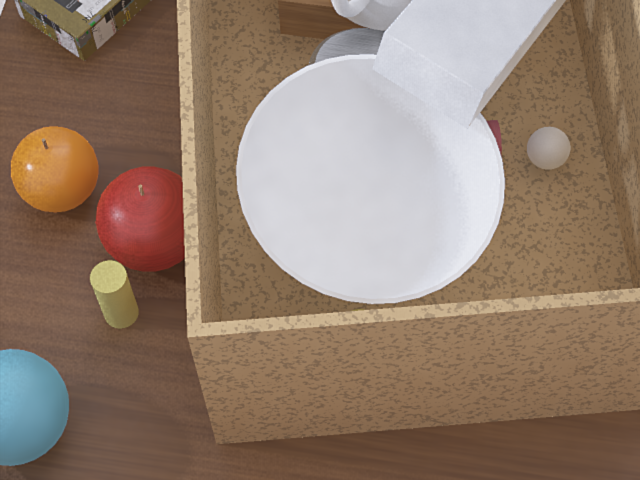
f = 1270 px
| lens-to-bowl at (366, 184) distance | 81.0 centimeters |
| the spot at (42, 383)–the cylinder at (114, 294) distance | 7.8 centimeters |
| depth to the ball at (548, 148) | 90.5 centimeters |
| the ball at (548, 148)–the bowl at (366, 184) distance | 16.6 centimeters |
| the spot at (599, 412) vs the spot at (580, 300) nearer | the spot at (580, 300) |
